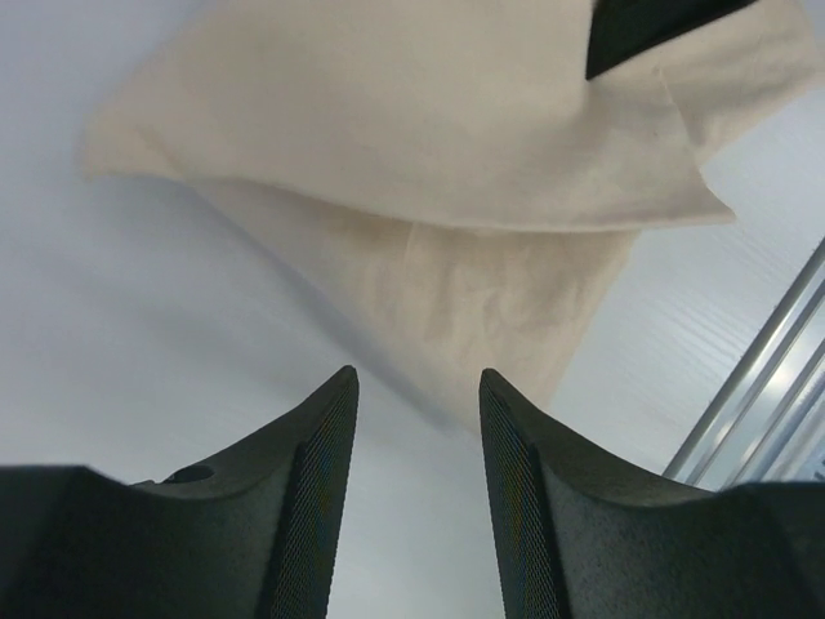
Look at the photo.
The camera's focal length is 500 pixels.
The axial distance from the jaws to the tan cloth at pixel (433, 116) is 17.3 cm.
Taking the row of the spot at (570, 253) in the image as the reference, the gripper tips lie below it.
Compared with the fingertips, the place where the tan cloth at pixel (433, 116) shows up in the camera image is higher.
